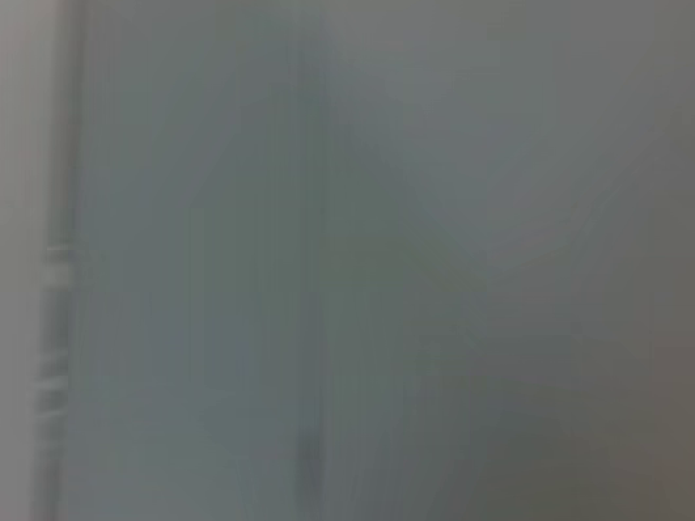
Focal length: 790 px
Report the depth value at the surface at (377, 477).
54.6 cm

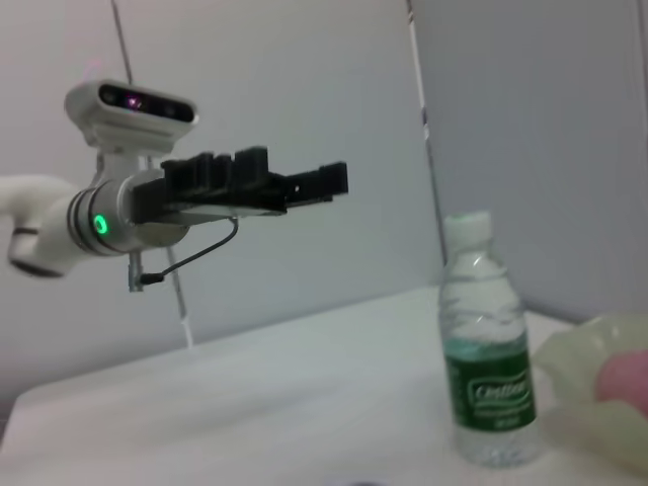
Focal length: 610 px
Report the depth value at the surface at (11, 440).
61.5 cm

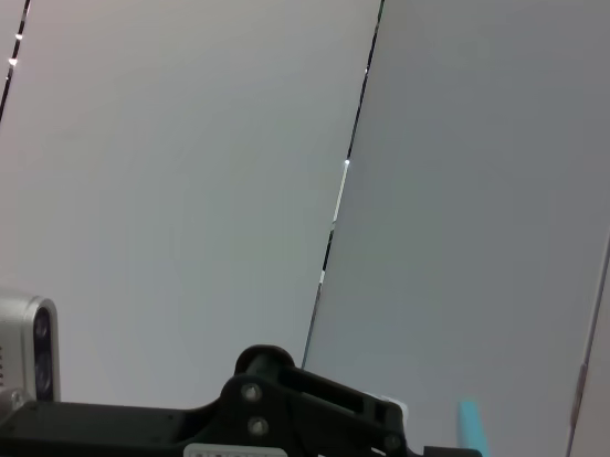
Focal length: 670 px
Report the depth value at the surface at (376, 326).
73.0 cm

